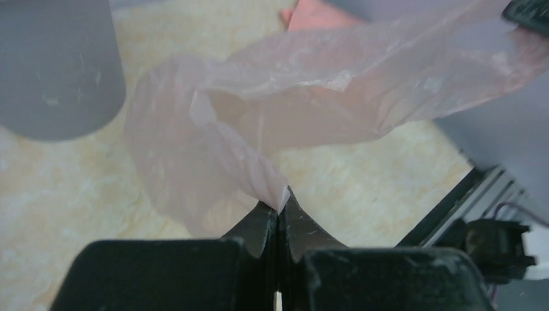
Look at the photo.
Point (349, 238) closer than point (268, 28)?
yep
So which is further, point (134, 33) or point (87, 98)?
Point (134, 33) is the more distant one.
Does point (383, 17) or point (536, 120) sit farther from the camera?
That's point (383, 17).
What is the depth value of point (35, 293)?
34.8 centimeters, roughly.
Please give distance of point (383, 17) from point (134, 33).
It comes to 61.0 centimeters.
